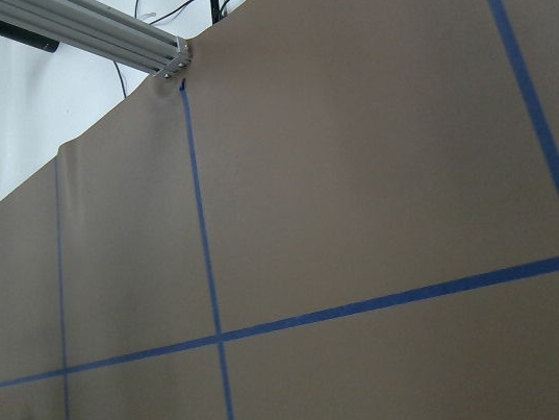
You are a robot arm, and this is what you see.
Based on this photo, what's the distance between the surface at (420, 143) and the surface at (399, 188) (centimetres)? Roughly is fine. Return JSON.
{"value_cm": 4}
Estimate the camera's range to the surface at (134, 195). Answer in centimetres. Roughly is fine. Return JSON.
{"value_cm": 73}
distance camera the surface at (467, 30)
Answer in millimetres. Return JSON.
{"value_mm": 410}
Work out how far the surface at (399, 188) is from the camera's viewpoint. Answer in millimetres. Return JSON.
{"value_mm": 440}
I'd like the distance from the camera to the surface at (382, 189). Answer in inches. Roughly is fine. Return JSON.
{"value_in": 18}
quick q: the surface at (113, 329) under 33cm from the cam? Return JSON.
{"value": false}
